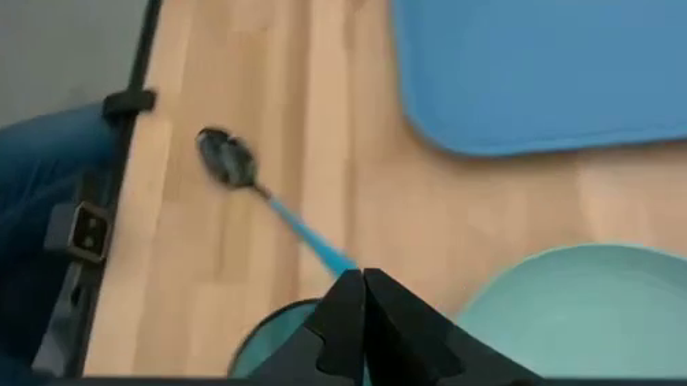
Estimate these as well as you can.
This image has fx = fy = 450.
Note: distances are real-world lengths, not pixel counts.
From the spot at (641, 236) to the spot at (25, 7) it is 223.7 cm.
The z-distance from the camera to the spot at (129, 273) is 37.6 cm.
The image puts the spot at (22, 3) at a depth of 177.4 cm.
